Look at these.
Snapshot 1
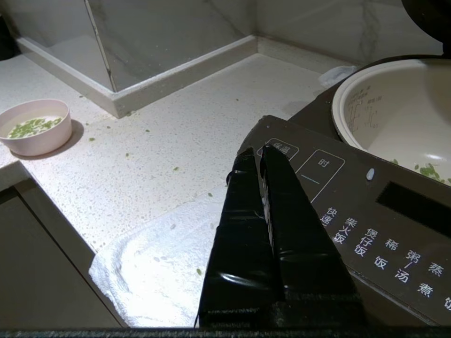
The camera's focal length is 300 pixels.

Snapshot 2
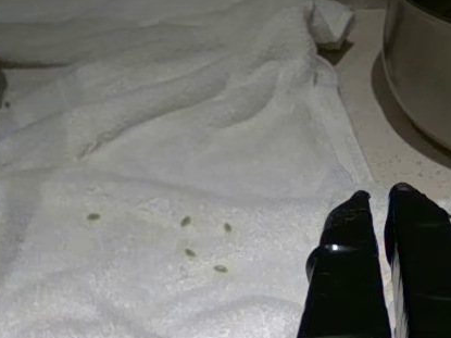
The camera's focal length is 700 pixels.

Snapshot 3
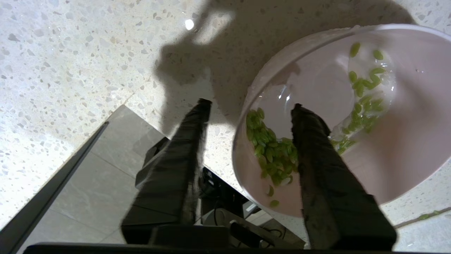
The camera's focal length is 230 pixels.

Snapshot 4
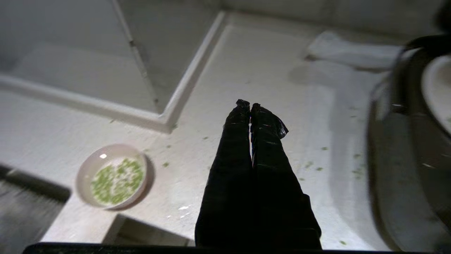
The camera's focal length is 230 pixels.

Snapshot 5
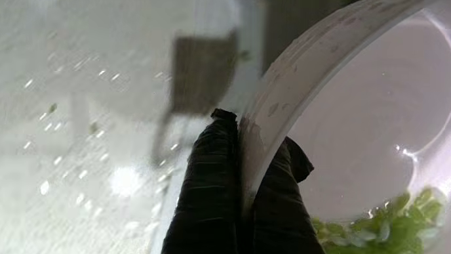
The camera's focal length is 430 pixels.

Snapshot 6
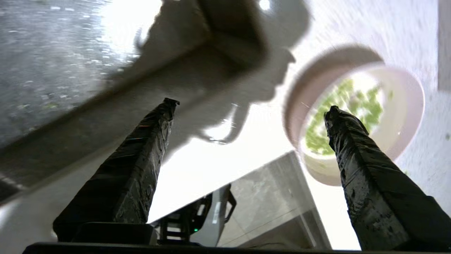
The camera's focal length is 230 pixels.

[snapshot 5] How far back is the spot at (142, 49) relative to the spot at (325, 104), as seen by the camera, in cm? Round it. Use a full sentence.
The depth of the spot at (142, 49) exceeds that of the spot at (325, 104) by 20 centimeters.
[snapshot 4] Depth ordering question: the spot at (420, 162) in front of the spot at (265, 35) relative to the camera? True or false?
true
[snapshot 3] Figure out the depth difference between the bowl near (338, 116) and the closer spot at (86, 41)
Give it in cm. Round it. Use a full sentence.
Taking the spot at (86, 41) as the reference, the bowl near (338, 116) is farther away by 3 centimeters.
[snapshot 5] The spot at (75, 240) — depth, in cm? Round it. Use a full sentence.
The distance from the camera to the spot at (75, 240) is 35 centimeters.
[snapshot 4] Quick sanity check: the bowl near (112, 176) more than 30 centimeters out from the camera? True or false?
true
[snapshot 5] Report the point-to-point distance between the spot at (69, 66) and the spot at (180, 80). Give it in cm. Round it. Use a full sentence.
The direct distance between the spot at (69, 66) and the spot at (180, 80) works out to 9 centimeters.
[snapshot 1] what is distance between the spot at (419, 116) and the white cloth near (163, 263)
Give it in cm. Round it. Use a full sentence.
The direct distance between the spot at (419, 116) and the white cloth near (163, 263) works out to 35 centimeters.
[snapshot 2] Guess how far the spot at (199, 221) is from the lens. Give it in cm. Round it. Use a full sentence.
In camera coordinates, the spot at (199, 221) has a depth of 45 centimeters.
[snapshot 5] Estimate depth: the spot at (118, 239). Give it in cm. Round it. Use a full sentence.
The range from the camera to the spot at (118, 239) is 35 centimeters.
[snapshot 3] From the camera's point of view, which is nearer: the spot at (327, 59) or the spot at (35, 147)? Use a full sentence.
Depth-wise, of the spot at (327, 59) and the spot at (35, 147), the nearer is the spot at (327, 59).
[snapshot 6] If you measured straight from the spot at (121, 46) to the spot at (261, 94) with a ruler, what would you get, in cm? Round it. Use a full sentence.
Measured point to point, the spot at (121, 46) and the spot at (261, 94) are 25 centimeters apart.
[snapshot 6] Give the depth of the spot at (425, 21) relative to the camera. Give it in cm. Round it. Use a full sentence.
The spot at (425, 21) sits 23 centimeters from the camera.
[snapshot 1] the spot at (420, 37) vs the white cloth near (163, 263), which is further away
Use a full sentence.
Comparing the spot at (420, 37) with the white cloth near (163, 263), the object at greater depth is the spot at (420, 37).
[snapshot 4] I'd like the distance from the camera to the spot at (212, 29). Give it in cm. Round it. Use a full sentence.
From the lens, the spot at (212, 29) is about 62 centimeters away.
